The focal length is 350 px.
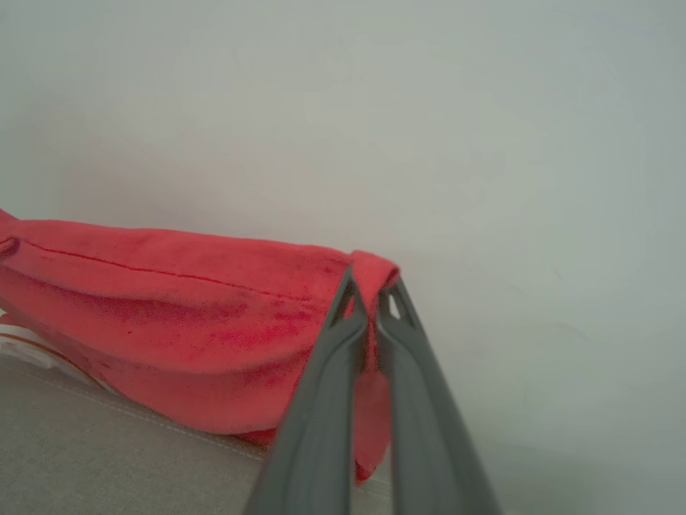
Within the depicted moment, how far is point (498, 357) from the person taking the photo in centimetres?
33.5

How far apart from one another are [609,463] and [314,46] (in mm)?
514

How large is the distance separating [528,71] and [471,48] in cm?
4.0

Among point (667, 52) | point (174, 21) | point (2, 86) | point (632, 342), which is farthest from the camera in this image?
point (2, 86)

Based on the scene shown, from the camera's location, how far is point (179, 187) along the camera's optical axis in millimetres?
331

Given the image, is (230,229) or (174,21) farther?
(230,229)

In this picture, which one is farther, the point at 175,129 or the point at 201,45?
the point at 175,129

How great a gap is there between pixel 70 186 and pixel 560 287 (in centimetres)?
48.0

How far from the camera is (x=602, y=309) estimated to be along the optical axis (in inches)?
11.18

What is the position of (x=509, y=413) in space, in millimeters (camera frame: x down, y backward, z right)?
(169, -366, 181)

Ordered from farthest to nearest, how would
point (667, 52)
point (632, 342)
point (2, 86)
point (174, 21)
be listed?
point (2, 86) → point (632, 342) → point (174, 21) → point (667, 52)

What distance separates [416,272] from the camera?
0.312m

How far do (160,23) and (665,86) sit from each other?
0.353 m

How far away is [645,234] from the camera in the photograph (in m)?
0.245

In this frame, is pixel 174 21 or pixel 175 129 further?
pixel 175 129

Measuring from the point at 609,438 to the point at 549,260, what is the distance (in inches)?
9.42

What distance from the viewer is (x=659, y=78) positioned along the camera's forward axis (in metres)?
0.198

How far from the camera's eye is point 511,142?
9.45 inches

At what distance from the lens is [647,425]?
0.331 m

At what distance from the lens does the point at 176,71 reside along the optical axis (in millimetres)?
277

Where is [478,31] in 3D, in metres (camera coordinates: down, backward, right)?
(-0.145, -0.213, 0.086)

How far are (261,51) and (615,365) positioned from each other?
407 mm

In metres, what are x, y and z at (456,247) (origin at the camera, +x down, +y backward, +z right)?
(-0.009, -0.290, 0.096)
